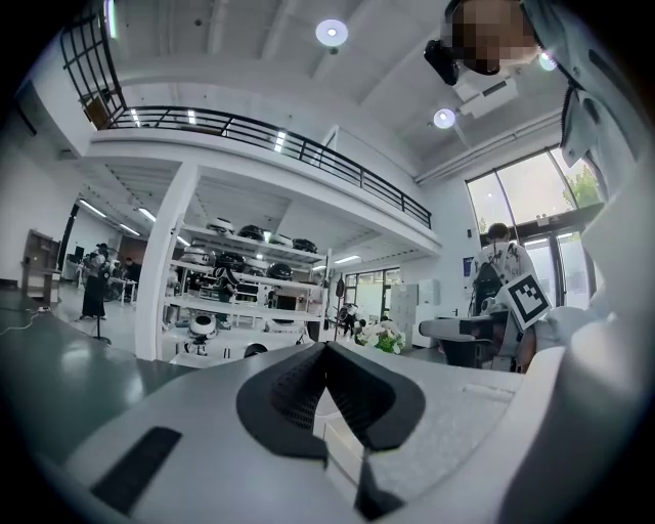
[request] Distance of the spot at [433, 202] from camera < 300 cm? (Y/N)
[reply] N
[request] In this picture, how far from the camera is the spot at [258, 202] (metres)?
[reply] 2.674 m
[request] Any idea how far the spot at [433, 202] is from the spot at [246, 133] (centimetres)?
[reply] 499.4 cm
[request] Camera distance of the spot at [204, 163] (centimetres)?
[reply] 142.9 cm
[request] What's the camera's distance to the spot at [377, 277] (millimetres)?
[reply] 5610 mm
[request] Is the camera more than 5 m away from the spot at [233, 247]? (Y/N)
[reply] N
